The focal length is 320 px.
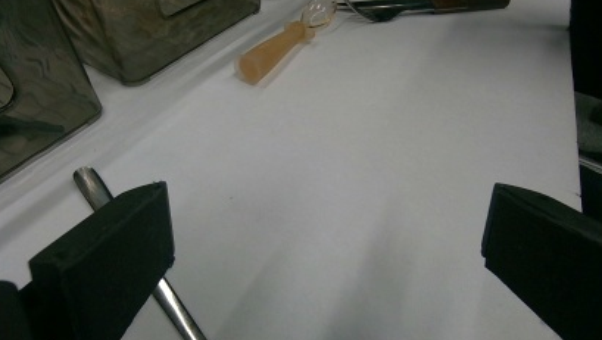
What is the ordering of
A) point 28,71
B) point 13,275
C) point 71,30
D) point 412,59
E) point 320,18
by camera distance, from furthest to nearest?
point 320,18 → point 412,59 → point 71,30 → point 28,71 → point 13,275

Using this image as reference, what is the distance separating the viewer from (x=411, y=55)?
0.262 metres

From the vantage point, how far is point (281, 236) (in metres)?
0.147

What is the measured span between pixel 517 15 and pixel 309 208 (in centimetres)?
34.0

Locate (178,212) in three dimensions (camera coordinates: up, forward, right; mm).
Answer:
(-20, 150, -58)

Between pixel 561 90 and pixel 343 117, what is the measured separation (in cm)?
18.5

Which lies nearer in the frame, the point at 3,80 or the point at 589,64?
the point at 3,80

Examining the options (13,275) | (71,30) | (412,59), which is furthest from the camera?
(412,59)

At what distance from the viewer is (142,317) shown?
0.120 metres

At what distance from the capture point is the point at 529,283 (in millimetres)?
66

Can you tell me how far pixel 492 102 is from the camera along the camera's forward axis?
0.757ft

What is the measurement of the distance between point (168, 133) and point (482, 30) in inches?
11.81

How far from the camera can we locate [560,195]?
7.09 inches

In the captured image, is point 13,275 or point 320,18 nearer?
point 13,275

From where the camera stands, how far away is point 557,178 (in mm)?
188

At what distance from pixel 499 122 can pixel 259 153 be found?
16.4 cm

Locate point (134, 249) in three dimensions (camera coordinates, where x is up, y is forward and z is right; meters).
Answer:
(-0.018, 0.071, -0.038)

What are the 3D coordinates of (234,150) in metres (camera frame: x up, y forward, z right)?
(0.011, 0.178, -0.037)

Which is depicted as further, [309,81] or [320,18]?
[320,18]

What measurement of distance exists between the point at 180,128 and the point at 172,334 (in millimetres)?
111

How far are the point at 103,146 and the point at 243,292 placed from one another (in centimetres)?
11.3

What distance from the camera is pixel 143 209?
0.073 m

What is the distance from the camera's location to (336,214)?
6.22 inches
